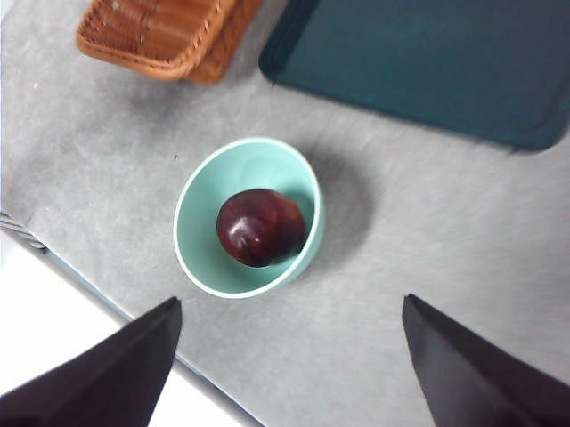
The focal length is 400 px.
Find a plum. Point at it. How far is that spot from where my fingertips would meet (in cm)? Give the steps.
Where the fingertips would meet: pixel (295, 308), depth ≈ 12.3 cm
Plum: pixel (261, 228), depth ≈ 27.8 cm
Forward = object depth - fingertip depth = 27.8 - 12.3 = 15.5 cm
Right of the fingertips ≈ -2.2 cm
Down from the fingertips ≈ -1.9 cm
Straight-line distance = √(forward² + right² + down²) = √(15.5² + (-2.2)² + (-1.9)²) = 15.8 cm
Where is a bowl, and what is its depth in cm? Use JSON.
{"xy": [199, 191], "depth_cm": 31.8}
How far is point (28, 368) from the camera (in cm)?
40.9
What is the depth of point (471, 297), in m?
0.264
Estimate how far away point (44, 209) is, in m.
0.469
